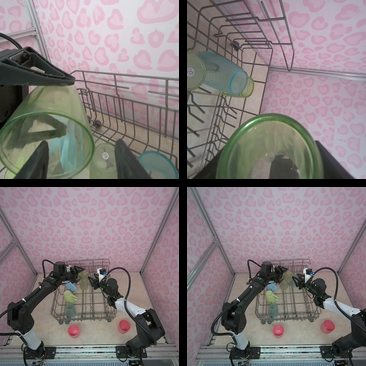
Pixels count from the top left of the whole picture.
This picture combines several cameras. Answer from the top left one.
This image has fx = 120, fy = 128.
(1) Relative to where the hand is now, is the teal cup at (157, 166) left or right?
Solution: Right.
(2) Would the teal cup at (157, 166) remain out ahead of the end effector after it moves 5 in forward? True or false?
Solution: False.
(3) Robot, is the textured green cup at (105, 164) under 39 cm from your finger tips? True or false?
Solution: True.
